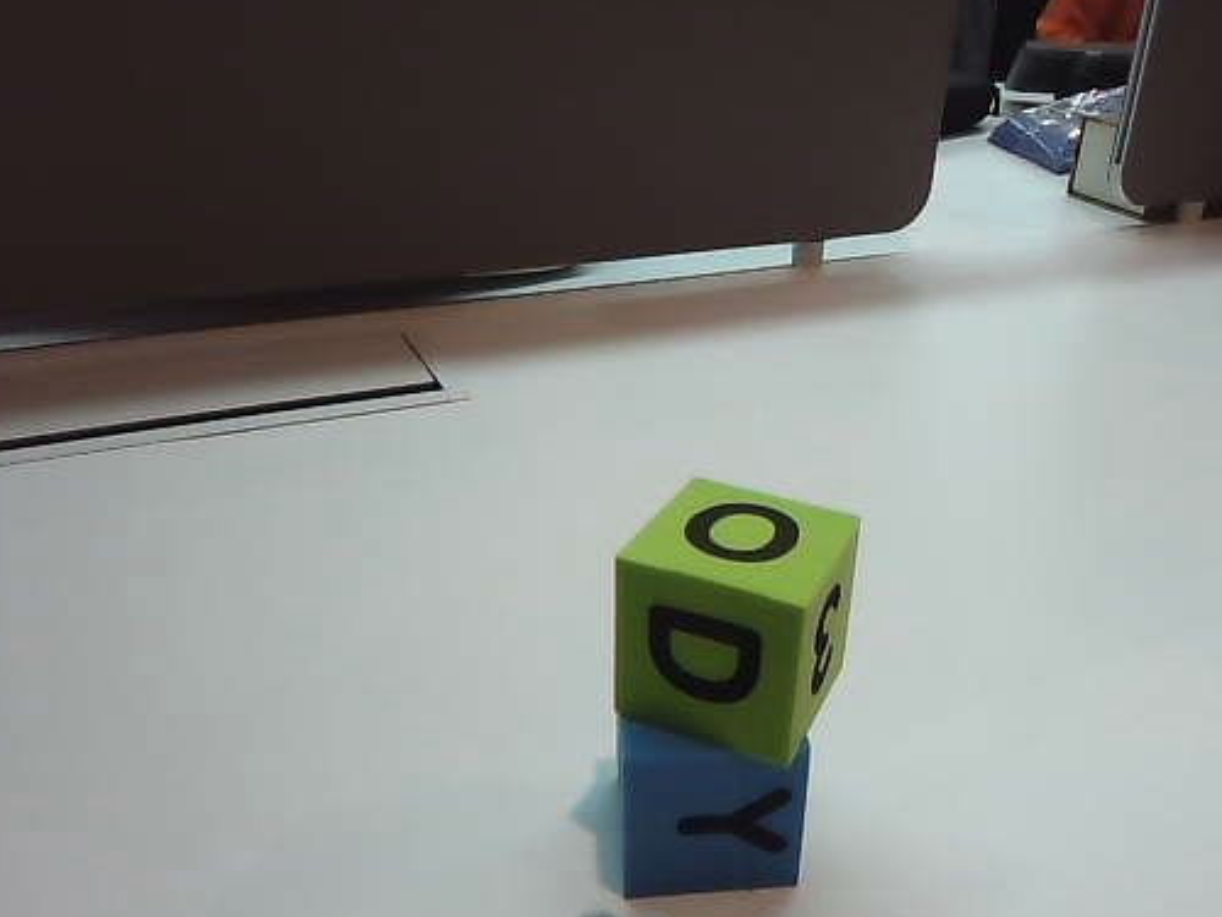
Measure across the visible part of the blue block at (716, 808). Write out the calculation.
Actual size ≈ 4.9 cm
Opposite edges: (624, 808), (802, 808)
Size in pixels = 802 − 624 = 178 px
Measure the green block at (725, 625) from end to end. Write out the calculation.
Actual size ≈ 6.7 cm
Opposite edges: (700, 736), (756, 493)
Size in pixels = √((756 − 700)² + (736 − 493)²) = 249 px
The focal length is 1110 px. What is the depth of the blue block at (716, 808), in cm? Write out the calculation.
Distance = focal length × actual size / size in pixels = 1110 × 4.9 / 178 = 30.6 cm
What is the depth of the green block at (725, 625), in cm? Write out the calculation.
Distance = focal length × actual size / size in pixels = 1110 × 6.7 / 249 = 29.9 cm
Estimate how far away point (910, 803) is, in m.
0.351
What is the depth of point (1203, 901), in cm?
32.1
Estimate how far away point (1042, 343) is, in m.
0.725
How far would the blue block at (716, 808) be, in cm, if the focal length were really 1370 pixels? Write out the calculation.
Distance = focal length × actual size / size in pixels = 1370 × 4.9 / 178 = 37.7 cm
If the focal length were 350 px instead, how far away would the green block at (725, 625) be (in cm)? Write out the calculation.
Distance = focal length × actual size / size in pixels = 350 × 6.7 / 249 = 9.4 cm
